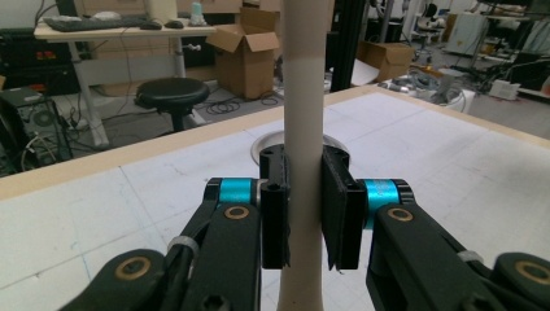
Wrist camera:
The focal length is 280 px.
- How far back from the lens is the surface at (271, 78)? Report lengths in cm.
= 242
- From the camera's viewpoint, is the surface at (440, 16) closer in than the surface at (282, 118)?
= no
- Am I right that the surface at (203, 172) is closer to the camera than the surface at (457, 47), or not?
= yes
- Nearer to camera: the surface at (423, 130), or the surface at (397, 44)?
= surface at (423, 130)
